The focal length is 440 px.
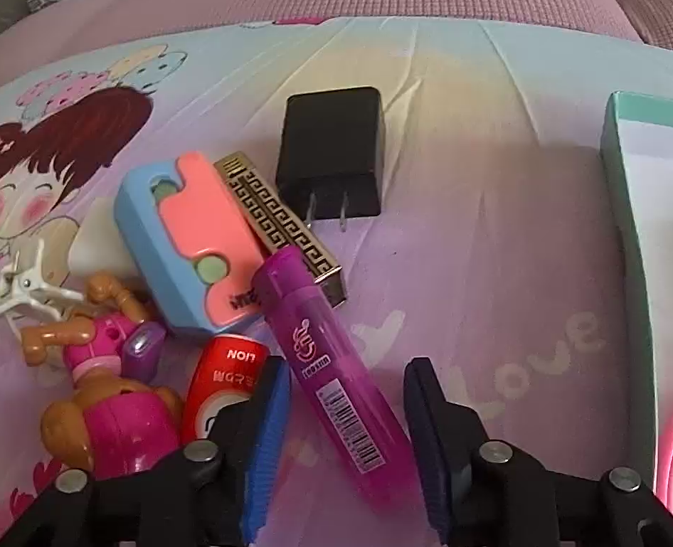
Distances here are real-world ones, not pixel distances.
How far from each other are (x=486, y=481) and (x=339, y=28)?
0.973ft

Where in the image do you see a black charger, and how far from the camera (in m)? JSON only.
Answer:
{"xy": [331, 153], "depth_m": 0.160}

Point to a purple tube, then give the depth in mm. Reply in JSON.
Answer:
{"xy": [341, 385], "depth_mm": 115}

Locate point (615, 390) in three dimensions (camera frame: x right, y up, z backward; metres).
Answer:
(0.085, -0.037, -0.111)

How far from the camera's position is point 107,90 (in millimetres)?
288

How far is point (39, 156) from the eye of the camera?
25.1 centimetres

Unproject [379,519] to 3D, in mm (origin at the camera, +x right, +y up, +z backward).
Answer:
(12, -68, -107)

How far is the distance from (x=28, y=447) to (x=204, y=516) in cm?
12.3

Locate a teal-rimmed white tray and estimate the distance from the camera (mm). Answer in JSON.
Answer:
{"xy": [624, 208], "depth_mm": 121}

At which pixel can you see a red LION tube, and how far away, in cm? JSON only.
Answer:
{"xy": [221, 378], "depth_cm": 11.9}

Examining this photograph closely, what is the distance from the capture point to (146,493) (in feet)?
0.218

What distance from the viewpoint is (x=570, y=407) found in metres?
0.112

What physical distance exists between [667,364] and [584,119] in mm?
127

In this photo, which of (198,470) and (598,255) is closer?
(198,470)

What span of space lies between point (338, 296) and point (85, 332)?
85mm

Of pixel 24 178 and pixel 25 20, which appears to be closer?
pixel 24 178

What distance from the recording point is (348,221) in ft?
0.559

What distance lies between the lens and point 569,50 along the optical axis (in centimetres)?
22.2

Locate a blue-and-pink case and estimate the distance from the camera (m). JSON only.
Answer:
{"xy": [183, 245], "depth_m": 0.139}

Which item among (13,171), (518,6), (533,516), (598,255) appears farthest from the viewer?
(518,6)

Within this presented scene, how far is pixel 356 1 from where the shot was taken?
33.9 cm

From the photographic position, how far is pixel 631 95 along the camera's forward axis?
0.138m

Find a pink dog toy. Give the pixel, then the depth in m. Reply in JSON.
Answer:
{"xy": [108, 392], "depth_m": 0.109}
